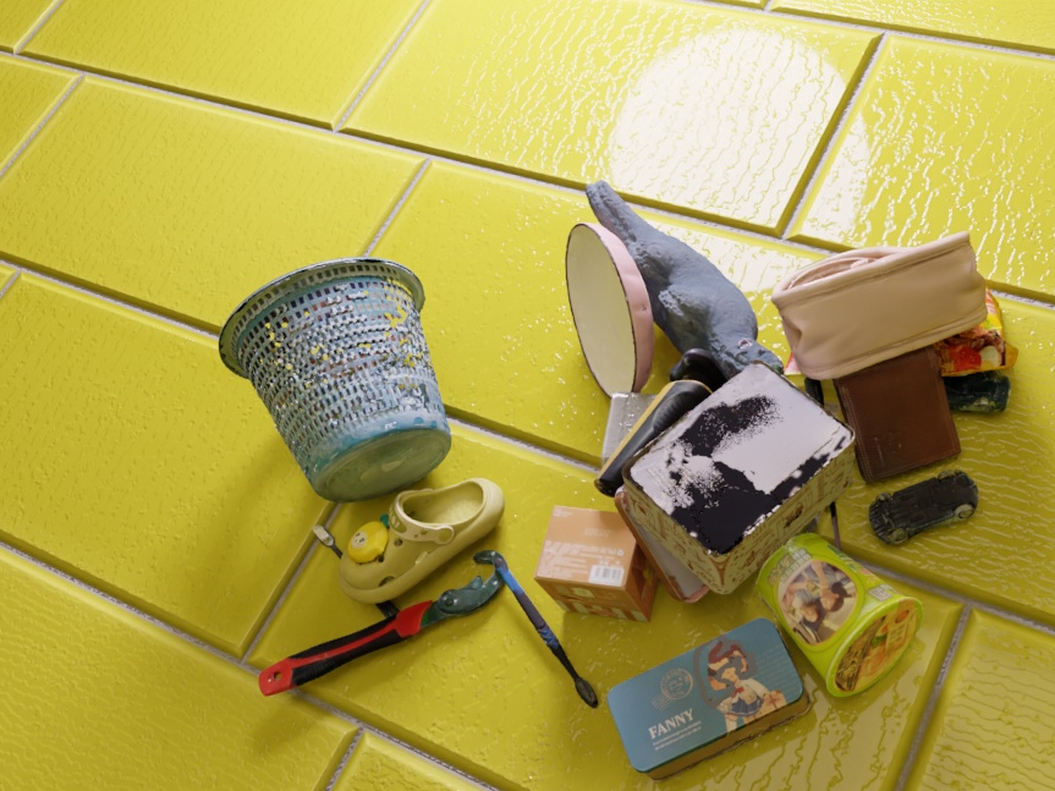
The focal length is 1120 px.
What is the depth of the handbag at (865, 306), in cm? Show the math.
Edges: (784, 333), (976, 265)
True size across the view ≈ 20.4 cm
Apparent size = √((976 − 784)² + (333 − 265)²) = 204 px
Distance from the camera = focal length × true size ÷ apparent size = 1120 × 20.4 ÷ 204 = 112.0 cm
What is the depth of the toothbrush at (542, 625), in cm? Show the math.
Edges: (493, 554), (596, 707)
True size across the view ≈ 18.1 cm
Apparent size = √((596 − 493)² + (707 − 554)²) = 184 px
Distance from the camera = focal length × true size ÷ apparent size = 1120 × 18.1 ÷ 184 = 110.2 cm
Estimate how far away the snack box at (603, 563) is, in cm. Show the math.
Edges: (534, 577), (656, 577)
True size across the view ≈ 11.8 cm
Apparent size = 656 − 534 = 122 px
Distance from the camera = focal length × true size ÷ apparent size = 1120 × 11.8 ÷ 122 = 108.3 cm
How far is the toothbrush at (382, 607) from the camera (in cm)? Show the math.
Edges: (315, 525), (394, 617)
True size across the view ≈ 12.8 cm
Apparent size = √((394 − 315)² + (617 − 525)²) = 121 px
Distance from the camera = focal length × true size ÷ apparent size = 1120 × 12.8 ÷ 121 = 118.5 cm
